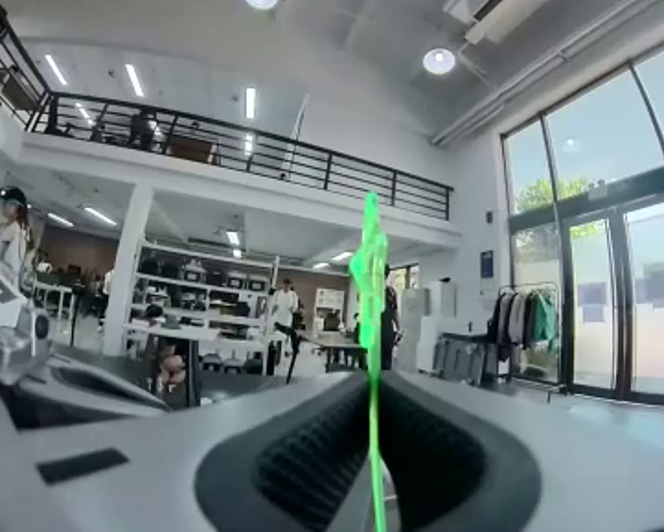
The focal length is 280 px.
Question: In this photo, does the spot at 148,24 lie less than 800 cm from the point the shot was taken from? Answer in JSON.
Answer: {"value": true}

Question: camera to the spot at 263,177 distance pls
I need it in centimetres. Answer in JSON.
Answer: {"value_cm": 421}

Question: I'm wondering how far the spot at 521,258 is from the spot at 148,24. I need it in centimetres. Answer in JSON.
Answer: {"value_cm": 792}

